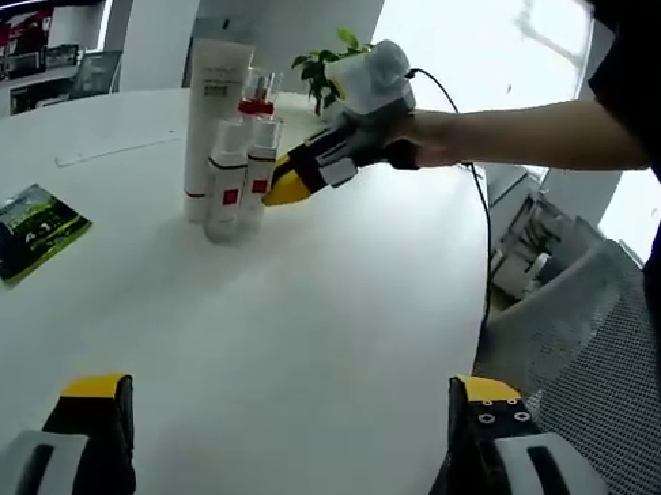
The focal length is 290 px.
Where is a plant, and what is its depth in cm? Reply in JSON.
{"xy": [321, 89], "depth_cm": 85.5}
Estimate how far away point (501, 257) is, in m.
1.708
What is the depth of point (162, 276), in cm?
22.5
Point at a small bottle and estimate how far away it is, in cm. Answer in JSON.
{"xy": [227, 159], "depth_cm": 22.9}
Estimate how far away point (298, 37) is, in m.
2.245
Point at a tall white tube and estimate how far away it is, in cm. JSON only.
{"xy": [222, 61], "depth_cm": 20.5}
